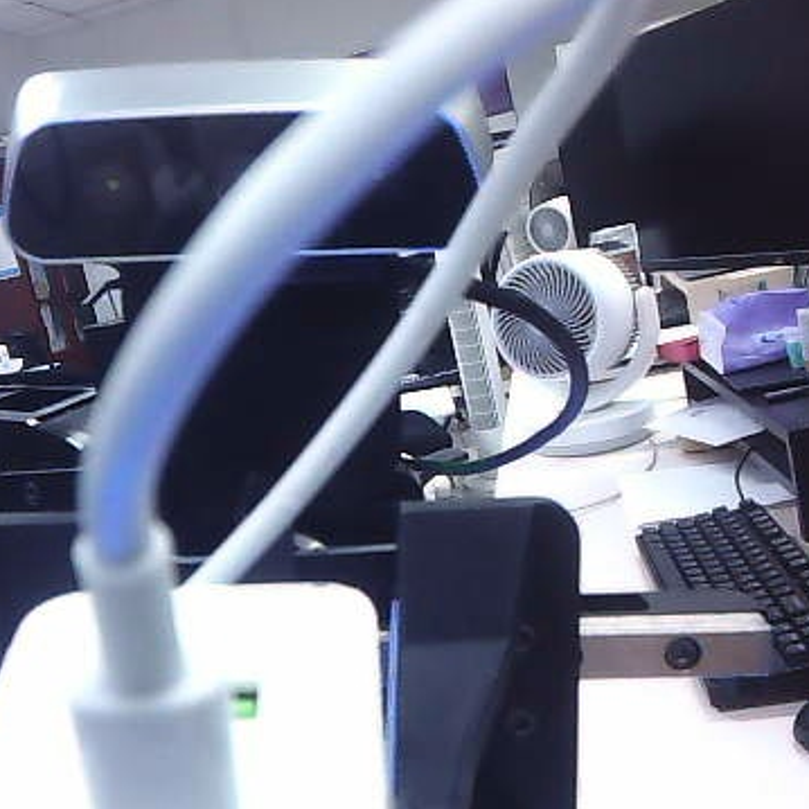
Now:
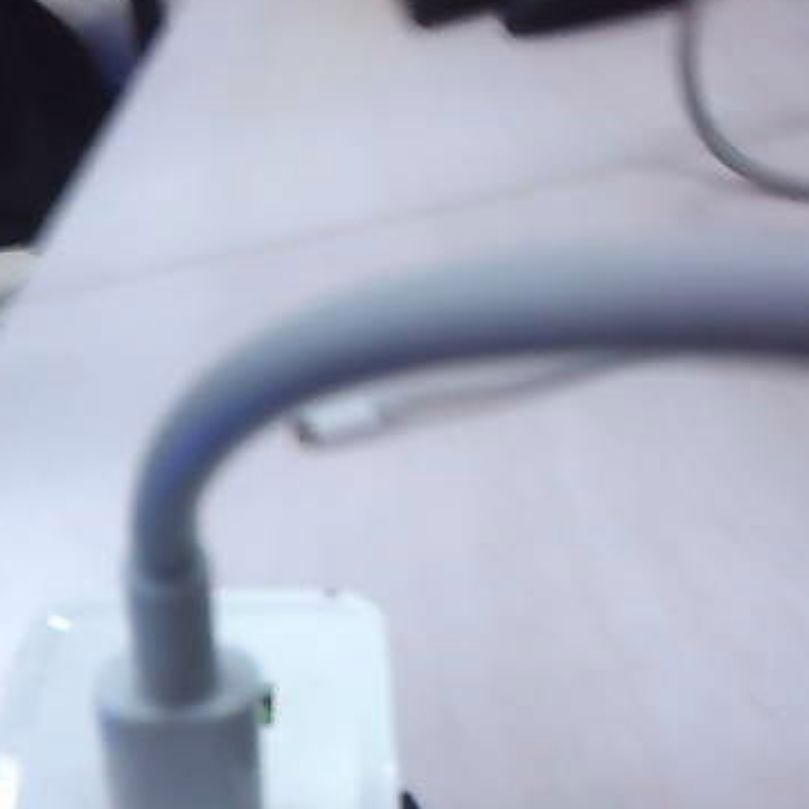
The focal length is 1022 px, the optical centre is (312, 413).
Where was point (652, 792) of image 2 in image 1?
out of view
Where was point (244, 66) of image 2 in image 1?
hidden
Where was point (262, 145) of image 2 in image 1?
out of view
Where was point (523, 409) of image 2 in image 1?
out of view
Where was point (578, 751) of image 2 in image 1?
out of view
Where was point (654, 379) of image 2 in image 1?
out of view
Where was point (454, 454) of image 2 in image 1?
out of view
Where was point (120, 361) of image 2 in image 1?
out of view
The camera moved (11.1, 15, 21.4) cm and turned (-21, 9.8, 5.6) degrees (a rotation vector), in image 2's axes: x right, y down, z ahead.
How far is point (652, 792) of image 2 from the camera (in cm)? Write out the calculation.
Same point in image 1: out of view, so can't triangulate
Depth ≈ 19.5 cm
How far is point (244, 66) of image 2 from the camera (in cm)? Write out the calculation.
Same point in image 1: hidden, so can't triangulate
Depth ≈ 71.3 cm
